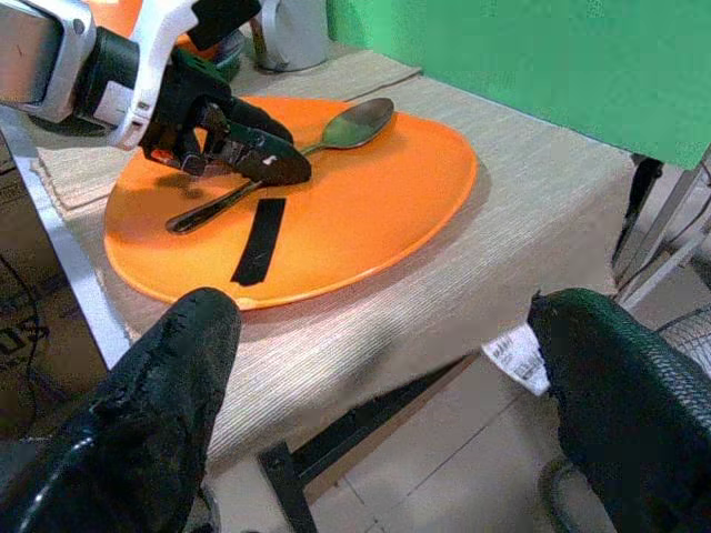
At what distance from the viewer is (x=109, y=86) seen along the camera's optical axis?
22.1 centimetres

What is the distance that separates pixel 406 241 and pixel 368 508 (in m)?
0.663

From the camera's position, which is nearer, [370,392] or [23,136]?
[370,392]

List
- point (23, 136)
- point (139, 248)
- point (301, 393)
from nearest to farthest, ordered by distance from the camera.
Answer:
point (301, 393) < point (139, 248) < point (23, 136)

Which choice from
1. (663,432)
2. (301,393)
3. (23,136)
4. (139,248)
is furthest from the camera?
(23,136)

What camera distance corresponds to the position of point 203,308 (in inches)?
3.48

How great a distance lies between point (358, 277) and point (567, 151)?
20.0cm

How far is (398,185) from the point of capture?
11.34 inches

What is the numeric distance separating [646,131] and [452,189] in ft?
0.472

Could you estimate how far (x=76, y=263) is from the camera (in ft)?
0.864

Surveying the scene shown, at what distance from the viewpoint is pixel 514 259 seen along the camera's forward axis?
0.833ft

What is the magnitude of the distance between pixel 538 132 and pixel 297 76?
0.806 feet

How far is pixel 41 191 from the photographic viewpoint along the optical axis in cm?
32.7

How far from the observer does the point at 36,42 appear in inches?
7.74

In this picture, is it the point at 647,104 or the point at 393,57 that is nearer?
the point at 647,104

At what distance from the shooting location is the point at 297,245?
0.252 meters

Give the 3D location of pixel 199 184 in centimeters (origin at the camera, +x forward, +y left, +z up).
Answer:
(30.0, 10.5, 5.1)

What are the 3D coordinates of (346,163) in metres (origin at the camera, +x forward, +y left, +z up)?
(0.313, 0.007, 0.068)

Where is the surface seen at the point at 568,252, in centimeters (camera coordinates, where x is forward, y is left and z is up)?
(29.4, -13.8, 0.6)

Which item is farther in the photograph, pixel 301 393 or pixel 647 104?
pixel 647 104

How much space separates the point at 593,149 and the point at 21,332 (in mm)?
962

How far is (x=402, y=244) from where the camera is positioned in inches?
9.44

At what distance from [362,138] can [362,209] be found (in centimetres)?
7.7
